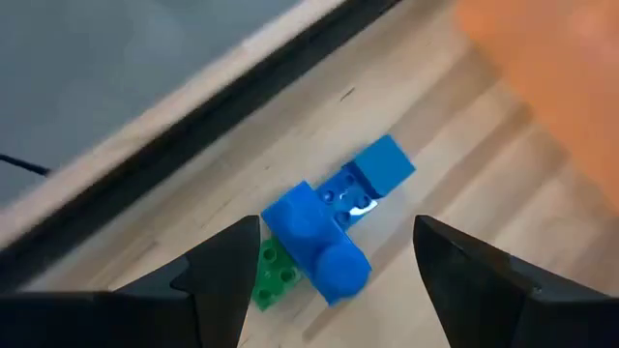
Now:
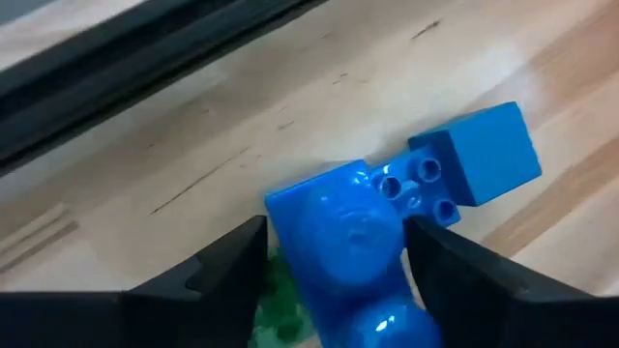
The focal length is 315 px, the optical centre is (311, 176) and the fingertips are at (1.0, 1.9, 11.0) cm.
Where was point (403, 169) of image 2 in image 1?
[334, 183]
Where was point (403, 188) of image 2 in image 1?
[336, 194]
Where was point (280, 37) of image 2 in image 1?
[258, 118]
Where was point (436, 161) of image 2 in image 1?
[352, 175]
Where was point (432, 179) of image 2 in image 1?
[352, 184]
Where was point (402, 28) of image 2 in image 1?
[331, 97]
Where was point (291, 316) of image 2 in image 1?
[287, 267]
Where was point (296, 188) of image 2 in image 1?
[276, 199]
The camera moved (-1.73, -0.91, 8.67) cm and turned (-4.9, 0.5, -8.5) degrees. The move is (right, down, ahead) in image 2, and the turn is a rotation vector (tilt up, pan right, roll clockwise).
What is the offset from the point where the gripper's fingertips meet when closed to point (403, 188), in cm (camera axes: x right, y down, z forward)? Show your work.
In image 1: (336, 194)
Lens distortion: small
Corrected for the turn = (336, 194) rotated by (4.9, -0.5, 8.5) degrees = (332, 170)
Disparity in x = 332 - 403 = -71 px
Pixels from centre = 332 - 311 = 21 px
Depth = (focal length · move right - pixels from centre · move ahead) / disparity = (315 · (-1.73) - 21 · 8.67) / (-71) = (-544.95 - 182.07) / (-71) = -727.02 / (-71) = 10.2 cm
Right of the camera = (x - centre x) · depth / focal length = (403 - 311) · 10.2 / 315 = 3.0 cm
Down from the camera = (y - centre y) · depth / focal length = (188 - 176) · 10.2 / 315 = 0.4 cm
Offset = (right, down, depth) - fingertips = (3.0, 0.4, 10.2) - (1.0, 1.9, 11.0) = (2.0, -1.5, -0.8) cm
Would closing now pinch that exact spot? maybe
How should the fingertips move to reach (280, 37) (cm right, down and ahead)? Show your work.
In image 1: (258, 118)
Lens distortion: small
Corrected for the turn = (258, 118) rotated by (4.9, -0.5, 8.5) degrees = (265, 82)
Disparity in y = 82 - 37 = 45 px
Pixels from centre = 82 - 176 = -94 px
Depth = (focal length · move down - pixels from centre · move ahead) / disparity = (315 · (-0.91) - (-94) · 8.67) / 45 = (-286.65 - (-814.98)) / 45 = 528.33 / 45 = 11.7 cm
Right of the camera = (x - centre x) · depth / focal length = (280 - 311) · 11.7 / 315 = -1.2 cm
Down from the camera = (y - centre y) · depth / focal length = (37 - 176) · 11.7 / 315 = -5.2 cm
Offset = (right, down, depth) - fingertips = (-1.2, -5.2, 11.7) - (1.0, 1.9, 11.0) = (-2.2, -7.1, 0.7) cm
Would closing now pinch that exact spot? no
